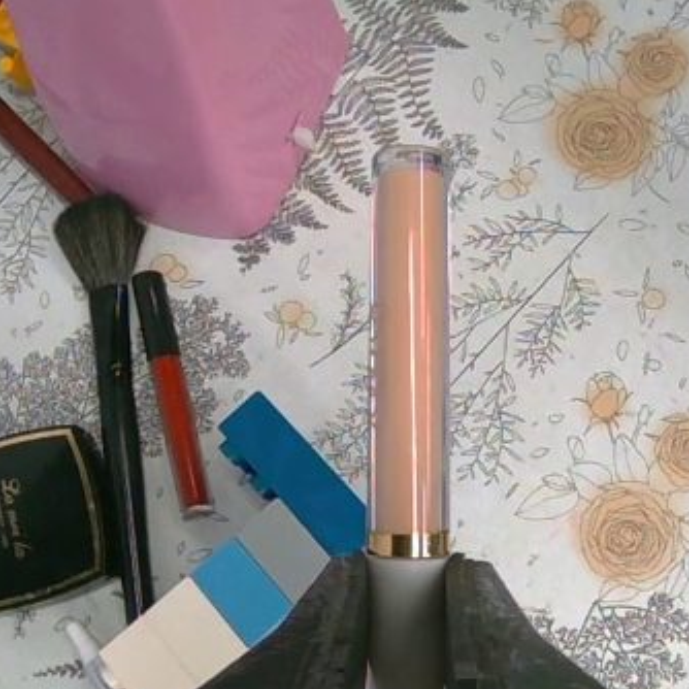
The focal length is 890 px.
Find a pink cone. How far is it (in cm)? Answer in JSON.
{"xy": [174, 77], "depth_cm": 29.0}
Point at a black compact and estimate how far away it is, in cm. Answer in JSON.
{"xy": [21, 516], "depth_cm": 33.8}
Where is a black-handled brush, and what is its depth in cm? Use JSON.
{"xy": [108, 357], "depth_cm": 35.7}
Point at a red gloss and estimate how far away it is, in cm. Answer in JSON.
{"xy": [174, 397], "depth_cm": 35.4}
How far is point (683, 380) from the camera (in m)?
0.357
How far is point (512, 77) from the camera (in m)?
0.386
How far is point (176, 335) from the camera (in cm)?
36.3
